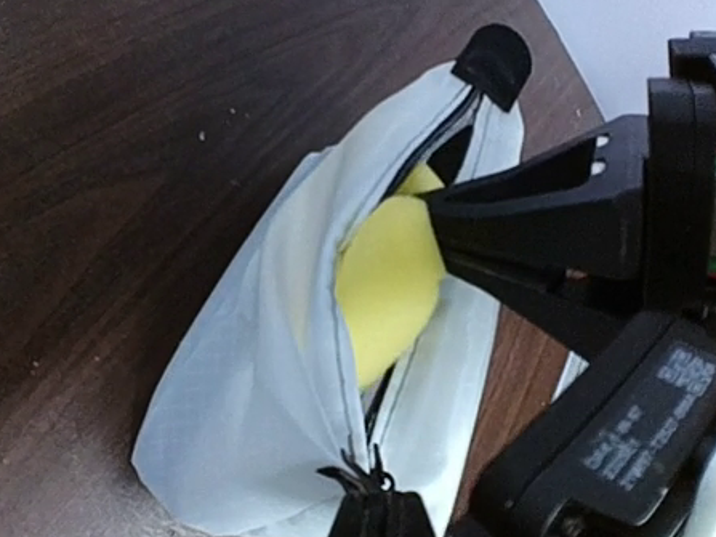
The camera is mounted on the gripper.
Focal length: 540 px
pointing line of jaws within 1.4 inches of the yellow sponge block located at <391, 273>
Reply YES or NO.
YES.
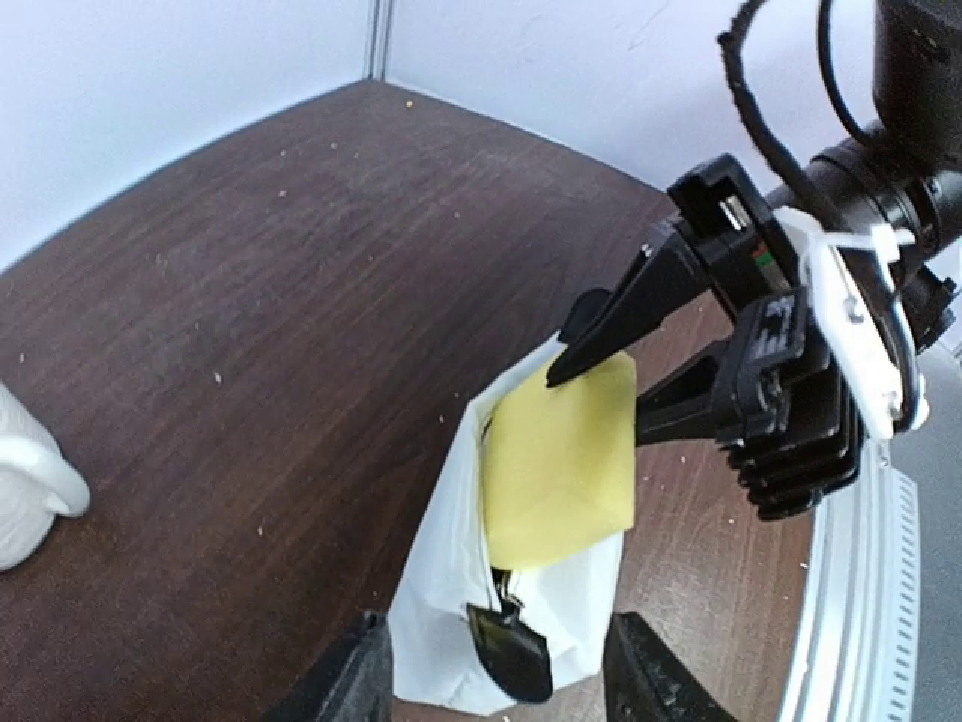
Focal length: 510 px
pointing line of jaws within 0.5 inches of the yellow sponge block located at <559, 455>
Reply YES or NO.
NO.
